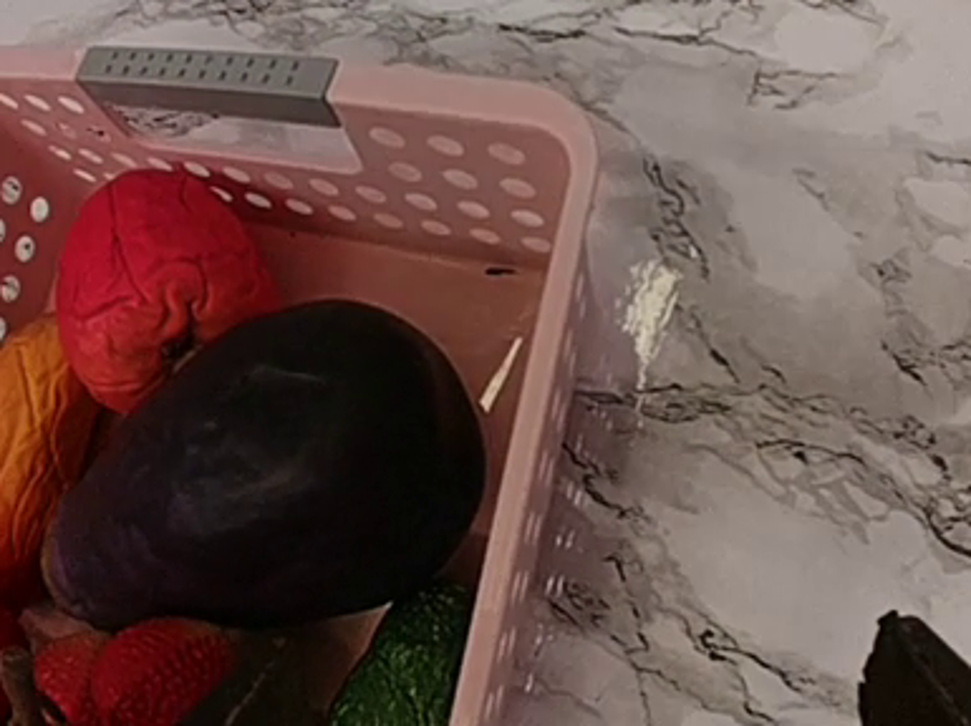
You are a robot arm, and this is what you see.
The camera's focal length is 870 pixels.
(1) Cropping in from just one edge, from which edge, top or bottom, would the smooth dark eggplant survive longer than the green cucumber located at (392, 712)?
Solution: Bottom.
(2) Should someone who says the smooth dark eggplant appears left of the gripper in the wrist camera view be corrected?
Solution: No.
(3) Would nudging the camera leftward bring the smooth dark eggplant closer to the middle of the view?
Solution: Yes.
